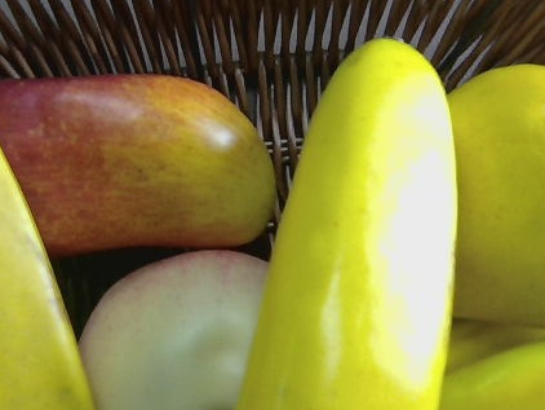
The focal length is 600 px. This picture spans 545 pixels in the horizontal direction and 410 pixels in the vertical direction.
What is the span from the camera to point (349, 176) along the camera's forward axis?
11.7 cm

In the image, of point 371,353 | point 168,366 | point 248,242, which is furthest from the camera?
point 248,242

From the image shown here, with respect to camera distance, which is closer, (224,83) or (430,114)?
(430,114)

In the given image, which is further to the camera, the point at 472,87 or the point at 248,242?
the point at 248,242

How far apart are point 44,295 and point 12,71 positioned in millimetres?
111

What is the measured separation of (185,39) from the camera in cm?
20.2

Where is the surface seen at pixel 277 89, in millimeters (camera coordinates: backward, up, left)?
(-216, 42, -2)

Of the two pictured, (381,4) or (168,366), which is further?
(381,4)

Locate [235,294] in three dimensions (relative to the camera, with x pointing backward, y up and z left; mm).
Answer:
(-134, -20, 8)

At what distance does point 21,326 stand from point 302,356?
5.7 cm

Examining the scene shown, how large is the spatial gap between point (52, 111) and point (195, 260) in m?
0.058

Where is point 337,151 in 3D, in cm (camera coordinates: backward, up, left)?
(-12.2, 1.1, -1.3)

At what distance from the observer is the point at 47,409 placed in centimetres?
11.8

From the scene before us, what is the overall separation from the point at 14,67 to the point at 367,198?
144 mm

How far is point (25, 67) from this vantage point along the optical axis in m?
0.199

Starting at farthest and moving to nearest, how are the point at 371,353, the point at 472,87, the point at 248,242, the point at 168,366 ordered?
the point at 248,242, the point at 472,87, the point at 168,366, the point at 371,353

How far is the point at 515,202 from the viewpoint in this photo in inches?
6.08

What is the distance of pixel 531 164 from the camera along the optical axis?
0.504 ft

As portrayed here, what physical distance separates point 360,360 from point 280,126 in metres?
0.129

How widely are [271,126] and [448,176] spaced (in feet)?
0.326

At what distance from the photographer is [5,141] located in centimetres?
15.3

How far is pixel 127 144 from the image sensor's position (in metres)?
0.160

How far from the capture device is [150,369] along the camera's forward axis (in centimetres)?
12.5
